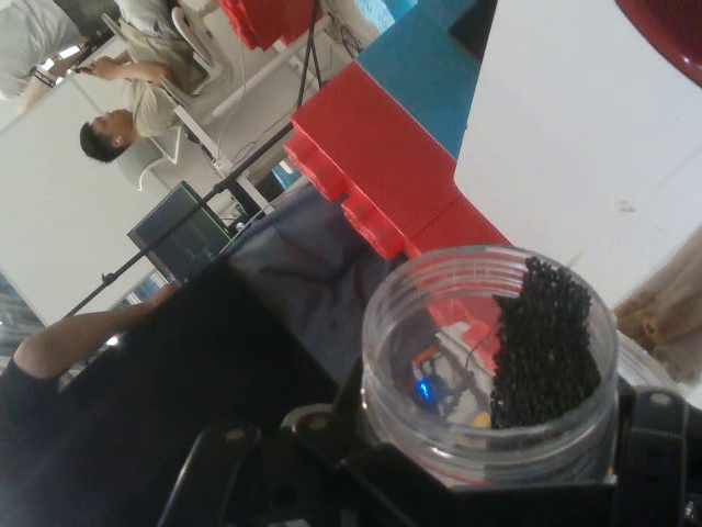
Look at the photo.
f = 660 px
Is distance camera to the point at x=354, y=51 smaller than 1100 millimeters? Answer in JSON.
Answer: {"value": false}
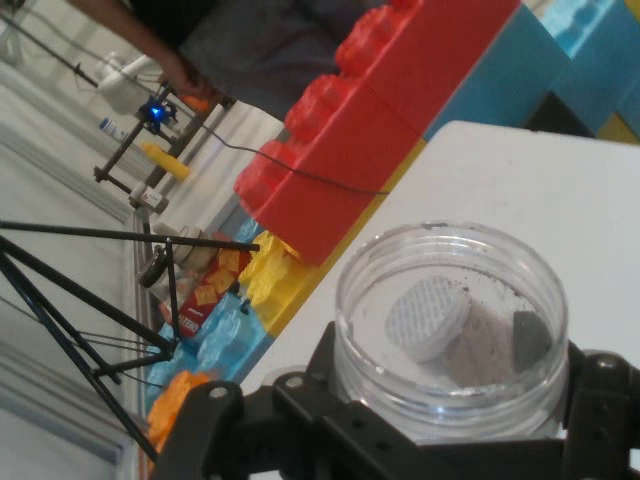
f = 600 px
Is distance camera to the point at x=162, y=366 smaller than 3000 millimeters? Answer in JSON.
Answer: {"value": true}
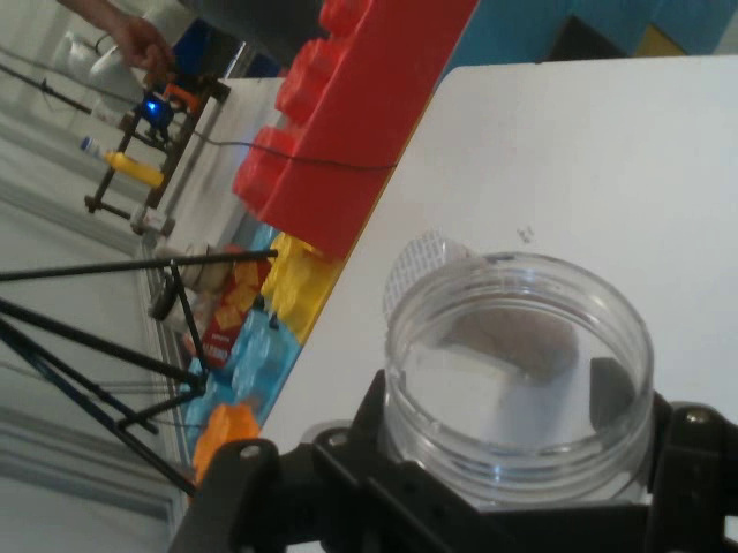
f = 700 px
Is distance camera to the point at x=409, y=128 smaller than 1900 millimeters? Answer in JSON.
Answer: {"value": true}
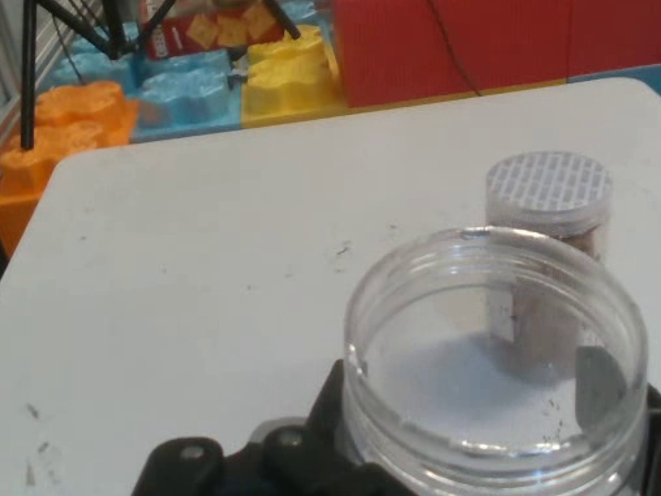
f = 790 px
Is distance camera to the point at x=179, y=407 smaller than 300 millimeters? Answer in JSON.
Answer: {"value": false}
